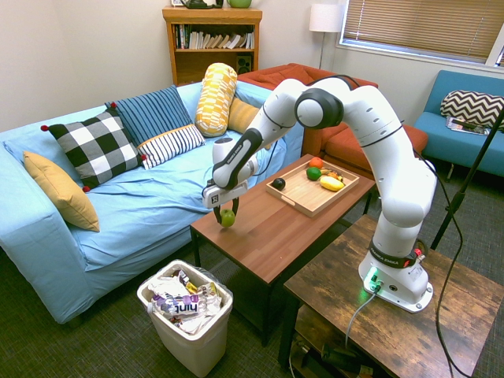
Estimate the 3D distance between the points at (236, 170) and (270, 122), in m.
0.189
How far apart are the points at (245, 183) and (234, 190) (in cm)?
5.4
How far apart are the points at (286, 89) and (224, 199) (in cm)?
52.1
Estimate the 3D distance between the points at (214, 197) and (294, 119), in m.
0.450
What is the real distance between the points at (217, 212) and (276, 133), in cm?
45.2
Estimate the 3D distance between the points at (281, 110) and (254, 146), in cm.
13.0
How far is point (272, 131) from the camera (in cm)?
92.4
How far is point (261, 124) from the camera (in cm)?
92.3
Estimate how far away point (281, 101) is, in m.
0.876
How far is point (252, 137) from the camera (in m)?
0.928
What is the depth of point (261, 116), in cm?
92.5
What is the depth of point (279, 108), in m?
0.885
